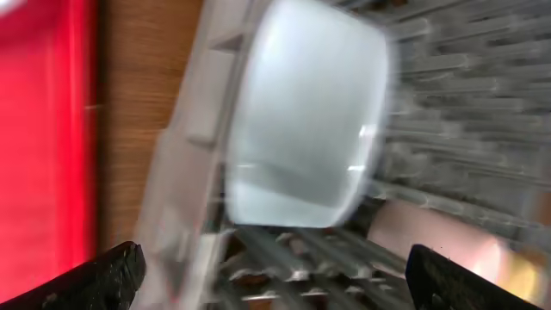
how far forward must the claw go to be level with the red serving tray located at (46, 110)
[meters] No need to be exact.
0.08m or so.

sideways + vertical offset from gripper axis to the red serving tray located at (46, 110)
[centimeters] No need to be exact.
Go 13cm to the left and 3cm up.

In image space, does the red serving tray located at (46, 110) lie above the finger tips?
Yes.

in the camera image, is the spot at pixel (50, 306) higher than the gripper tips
No.

